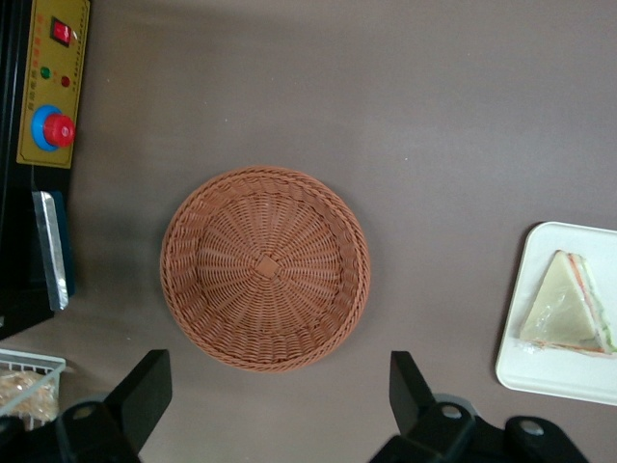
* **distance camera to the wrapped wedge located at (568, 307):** 51.1 centimeters
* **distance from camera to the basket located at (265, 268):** 55.6 centimeters
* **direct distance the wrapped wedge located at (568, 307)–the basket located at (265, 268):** 42.7 centimeters
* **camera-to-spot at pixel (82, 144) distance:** 55.7 centimeters
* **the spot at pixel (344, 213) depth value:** 49.9 centimeters
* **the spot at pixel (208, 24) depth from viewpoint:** 52.6 centimeters
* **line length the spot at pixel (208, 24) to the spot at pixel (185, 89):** 9.5 centimeters
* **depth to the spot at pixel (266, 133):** 54.4 centimeters
